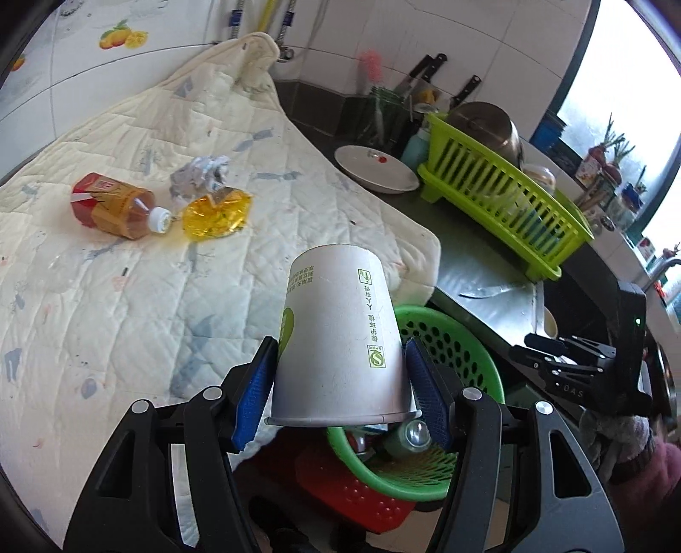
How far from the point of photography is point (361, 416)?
8.4cm

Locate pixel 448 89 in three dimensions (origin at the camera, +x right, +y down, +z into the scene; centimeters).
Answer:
(31.4, -55.0, 58.5)

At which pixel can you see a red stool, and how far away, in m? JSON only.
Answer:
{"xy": [353, 494], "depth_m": 0.368}

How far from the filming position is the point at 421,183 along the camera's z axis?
579mm

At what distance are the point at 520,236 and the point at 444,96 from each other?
484mm

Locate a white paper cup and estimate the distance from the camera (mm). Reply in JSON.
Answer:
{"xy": [341, 340], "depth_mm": 102}

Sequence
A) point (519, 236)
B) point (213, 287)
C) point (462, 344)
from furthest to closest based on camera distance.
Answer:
point (519, 236), point (462, 344), point (213, 287)

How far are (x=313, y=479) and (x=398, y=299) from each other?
0.365m

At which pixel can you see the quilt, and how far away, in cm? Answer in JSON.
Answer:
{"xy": [128, 277], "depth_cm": 22.6}

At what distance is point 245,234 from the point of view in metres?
0.316

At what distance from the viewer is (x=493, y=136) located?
389 millimetres

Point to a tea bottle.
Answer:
[115, 206]

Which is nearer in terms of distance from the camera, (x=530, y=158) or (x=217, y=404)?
(x=217, y=404)

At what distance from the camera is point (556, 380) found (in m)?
0.158

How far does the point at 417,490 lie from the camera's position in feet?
0.686

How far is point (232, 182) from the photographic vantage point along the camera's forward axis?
37.7 centimetres

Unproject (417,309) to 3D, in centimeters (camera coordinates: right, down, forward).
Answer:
(10.9, 4.9, 36.8)

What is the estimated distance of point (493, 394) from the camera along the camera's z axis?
1.036 feet

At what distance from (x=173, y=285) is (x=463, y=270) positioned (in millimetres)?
425

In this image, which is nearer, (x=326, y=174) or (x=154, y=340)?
(x=154, y=340)

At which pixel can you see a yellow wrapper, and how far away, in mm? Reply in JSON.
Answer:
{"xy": [217, 209], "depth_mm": 280}

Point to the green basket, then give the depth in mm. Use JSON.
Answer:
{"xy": [460, 353], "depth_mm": 376}

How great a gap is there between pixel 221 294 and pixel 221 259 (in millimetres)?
49
